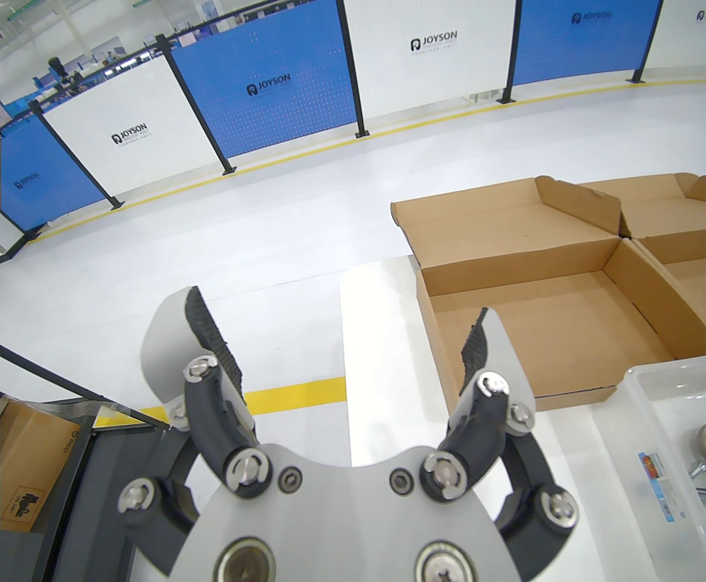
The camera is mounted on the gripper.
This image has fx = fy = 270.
What is the distance between the camera and the point at (531, 419) (cm)? A rough figure will do. Spell it out. -> Nine centimetres
Who's farther from the camera here, the point at (228, 111) or the point at (325, 27)? -> The point at (228, 111)
I want to know how far the point at (281, 351) is from the camera. Give it in cm. A rough figure will do. Spell it out. -> One hundred twenty-one centimetres
Let me know the depth of the point at (464, 145). Give it in cm. A rough figure will do. Spell it out. -> One hundred ninety-nine centimetres
Along the viewing direction, how far away is the point at (491, 37) (cm)? A rough figure will do. Spell it out. -> One hundred ninety-eight centimetres
